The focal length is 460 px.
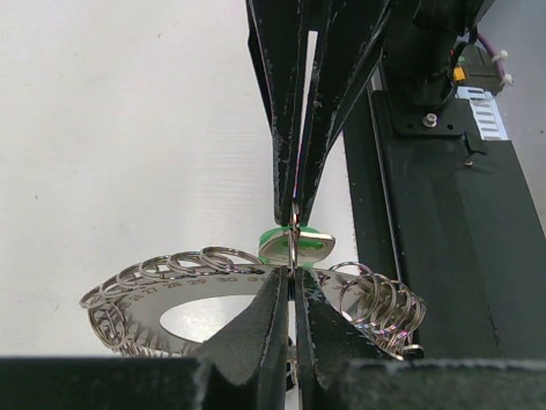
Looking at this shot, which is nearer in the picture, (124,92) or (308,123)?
(308,123)

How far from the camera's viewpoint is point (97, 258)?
0.348 m

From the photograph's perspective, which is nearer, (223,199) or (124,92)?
(223,199)

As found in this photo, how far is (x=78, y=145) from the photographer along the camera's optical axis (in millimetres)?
403

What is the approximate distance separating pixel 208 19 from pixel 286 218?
1.324ft

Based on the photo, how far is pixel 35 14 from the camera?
0.485 metres

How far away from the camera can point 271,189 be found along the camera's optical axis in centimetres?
39.3

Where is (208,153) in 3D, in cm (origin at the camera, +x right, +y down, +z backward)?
(-5.6, -4.5, -40.8)

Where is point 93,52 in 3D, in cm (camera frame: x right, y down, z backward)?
(-17.7, -15.0, -46.2)

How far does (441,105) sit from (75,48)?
36.8 centimetres

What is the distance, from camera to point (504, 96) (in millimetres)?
472

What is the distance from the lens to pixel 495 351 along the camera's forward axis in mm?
328

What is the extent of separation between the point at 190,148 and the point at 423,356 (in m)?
0.259

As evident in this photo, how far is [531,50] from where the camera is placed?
51.3cm

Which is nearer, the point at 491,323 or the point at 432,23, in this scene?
the point at 491,323

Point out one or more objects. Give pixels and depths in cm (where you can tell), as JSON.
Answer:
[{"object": "keyring", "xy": [155, 293]}, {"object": "green key", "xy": [310, 246], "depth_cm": 16.6}]

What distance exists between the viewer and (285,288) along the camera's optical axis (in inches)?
5.00

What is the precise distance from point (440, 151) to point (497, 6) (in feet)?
0.852
